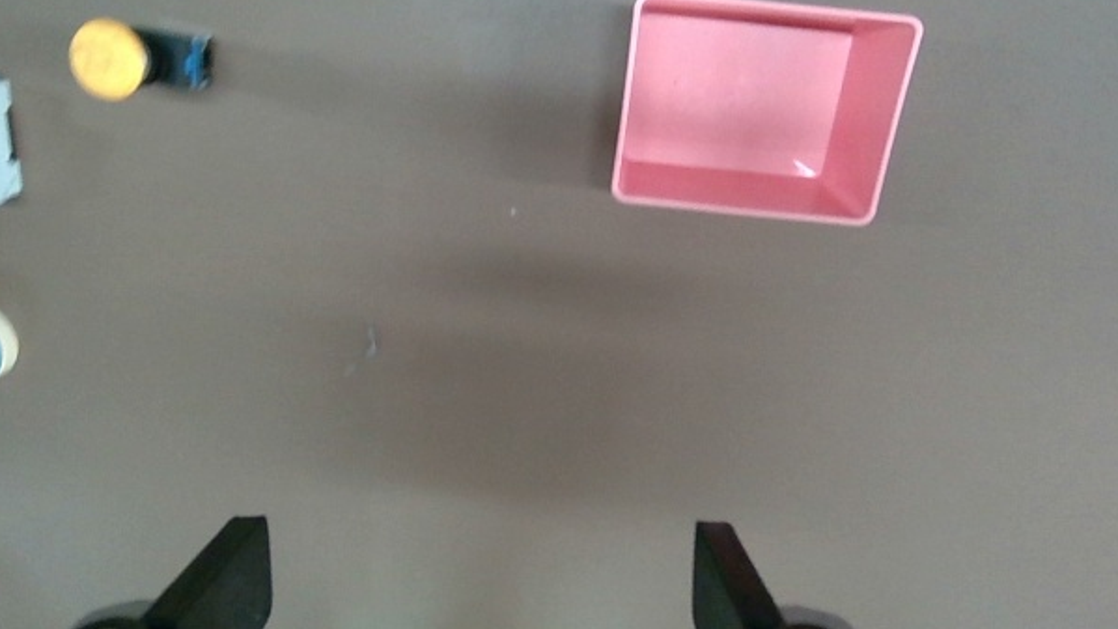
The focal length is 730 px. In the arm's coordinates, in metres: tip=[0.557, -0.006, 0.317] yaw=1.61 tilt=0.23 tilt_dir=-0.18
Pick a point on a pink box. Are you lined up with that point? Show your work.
Pink box: at (768, 109)
Where the gripper would land: (539, 202)
Offset right in the image ≈ 0.141 m
Offset up in the image ≈ 0.060 m
Image right, in the arm's axes = (cos(yaw), sin(yaw)) = (cos(1.61), sin(1.61)) = (-0.039, 0.999)
Image up, in the arm's axes = (-sin(yaw), cos(yaw)) = (-0.999, -0.039)
Move = offset right · image right + offset up · image up = 0.141 · (-0.039, 0.999) + 0.060 · (-0.999, -0.039) = (-0.065, 0.139) m
New position = tip + move = (0.557, -0.006) + (-0.065, 0.139) = (0.492, 0.133) m
Length of the move = √((-0.065)² + 0.139²) = 0.153 m
Lined up (within 0.02 m)? 0.153 ≥ 0.02, so no
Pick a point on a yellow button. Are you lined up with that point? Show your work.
Yellow button: at (112, 56)
Where the gripper would land: (539, 202)
Offset right in the image ≈ -0.217 m
Offset up in the image ≈ 0.098 m
Image right, in the arm's axes = (cos(yaw), sin(yaw)) = (cos(1.61), sin(1.61)) = (-0.039, 0.999)
Image up, in the arm's axes = (-sin(yaw), cos(yaw)) = (-0.999, -0.039)
Move = offset right · image right + offset up · image up = -0.217 · (-0.039, 0.999) + 0.098 · (-0.999, -0.039) = (-0.089, -0.221) m
New position = tip + move = (0.557, -0.006) + (-0.089, -0.221) = (0.468, -0.227) m
Length of the move = √((-0.089)² + (-0.221)²) = 0.238 m
Lined up (within 0.02 m)? 0.238 ≥ 0.02, so no
